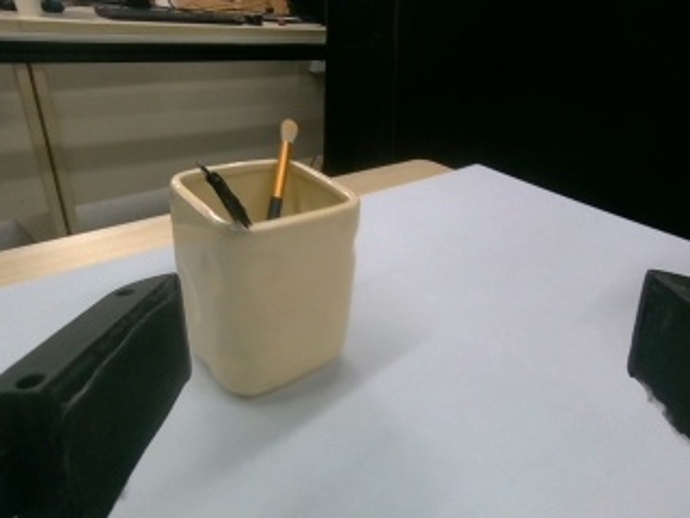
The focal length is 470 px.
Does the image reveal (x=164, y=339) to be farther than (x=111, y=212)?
No

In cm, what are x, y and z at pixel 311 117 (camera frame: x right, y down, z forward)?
(-13.3, -56.8, 188.7)

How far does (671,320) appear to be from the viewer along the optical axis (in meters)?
0.08

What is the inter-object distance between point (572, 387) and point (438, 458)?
11.4 centimetres

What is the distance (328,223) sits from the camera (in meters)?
0.23

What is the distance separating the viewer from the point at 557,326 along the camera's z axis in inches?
13.82

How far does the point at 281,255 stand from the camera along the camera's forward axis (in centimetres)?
22.2

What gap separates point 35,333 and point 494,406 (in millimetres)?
289

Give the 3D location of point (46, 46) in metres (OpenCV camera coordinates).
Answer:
(-0.541, -0.385, 0.863)

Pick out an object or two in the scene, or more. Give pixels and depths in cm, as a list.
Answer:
- gold-handled brush [279,167]: 28.3 cm
- thin black stick [225,195]: 19.1 cm

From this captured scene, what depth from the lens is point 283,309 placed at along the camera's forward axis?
0.24 meters

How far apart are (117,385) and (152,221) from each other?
0.46 m

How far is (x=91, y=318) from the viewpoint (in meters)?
0.07

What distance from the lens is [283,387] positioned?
0.907ft

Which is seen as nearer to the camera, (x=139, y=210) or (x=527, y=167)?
(x=527, y=167)

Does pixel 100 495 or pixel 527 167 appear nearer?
pixel 100 495

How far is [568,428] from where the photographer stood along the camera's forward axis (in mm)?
266

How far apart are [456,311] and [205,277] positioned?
201 mm
